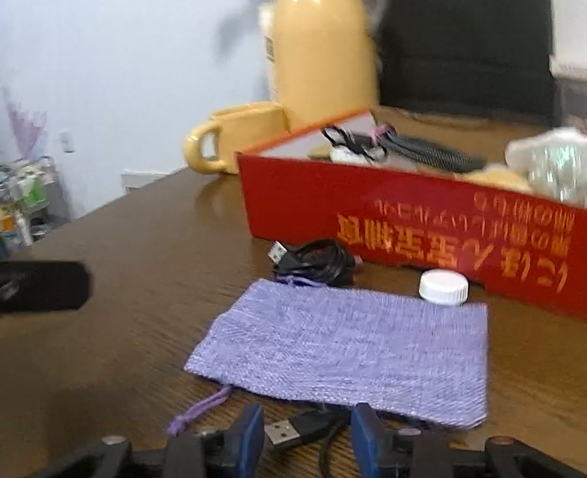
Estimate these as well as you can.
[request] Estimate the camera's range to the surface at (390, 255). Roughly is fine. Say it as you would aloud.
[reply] twenty-eight centimetres
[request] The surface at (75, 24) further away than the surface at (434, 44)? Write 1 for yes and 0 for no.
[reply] 1
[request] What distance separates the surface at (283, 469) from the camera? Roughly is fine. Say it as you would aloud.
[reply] fifteen centimetres
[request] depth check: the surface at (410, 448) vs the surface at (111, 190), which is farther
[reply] the surface at (111, 190)
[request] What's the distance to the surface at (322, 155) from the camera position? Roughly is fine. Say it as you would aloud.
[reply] forty centimetres
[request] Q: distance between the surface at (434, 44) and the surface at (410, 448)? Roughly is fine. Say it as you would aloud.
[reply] sixty centimetres
